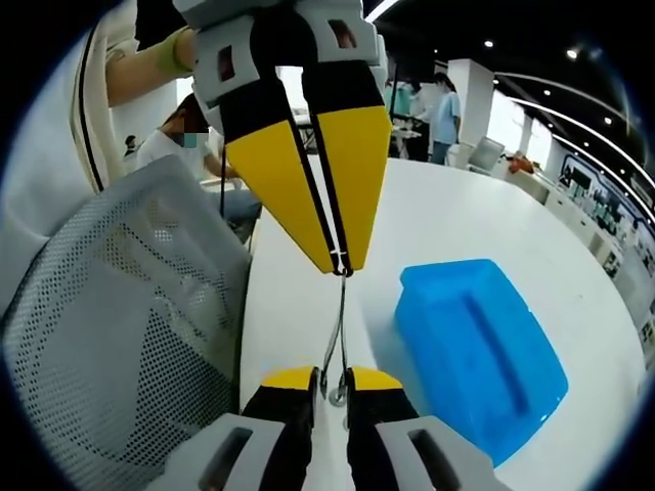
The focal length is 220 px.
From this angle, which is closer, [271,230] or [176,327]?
[176,327]

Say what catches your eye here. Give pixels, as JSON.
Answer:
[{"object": "chair", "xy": [123, 306]}, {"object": "tweezers", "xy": [338, 326]}]

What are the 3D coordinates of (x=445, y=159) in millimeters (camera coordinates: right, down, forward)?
(1224, -1091, 1865)

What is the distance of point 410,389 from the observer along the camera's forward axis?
14.1cm

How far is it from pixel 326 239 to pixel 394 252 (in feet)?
0.745

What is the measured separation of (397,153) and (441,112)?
26.60 inches

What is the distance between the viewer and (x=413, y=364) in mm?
157

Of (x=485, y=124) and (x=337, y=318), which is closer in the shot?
(x=337, y=318)

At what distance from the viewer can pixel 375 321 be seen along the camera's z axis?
0.191 meters

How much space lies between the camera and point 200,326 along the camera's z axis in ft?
0.530

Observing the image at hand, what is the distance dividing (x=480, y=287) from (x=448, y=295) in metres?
0.041

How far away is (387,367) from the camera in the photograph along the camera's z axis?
6.17 inches

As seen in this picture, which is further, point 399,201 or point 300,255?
point 399,201

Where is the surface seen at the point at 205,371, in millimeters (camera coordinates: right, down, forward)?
(-107, 94, 145)

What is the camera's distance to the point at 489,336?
0.167 meters

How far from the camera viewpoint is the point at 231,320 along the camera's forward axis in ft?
0.643

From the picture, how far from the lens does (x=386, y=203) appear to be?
37.9cm

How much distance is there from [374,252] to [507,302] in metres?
0.170
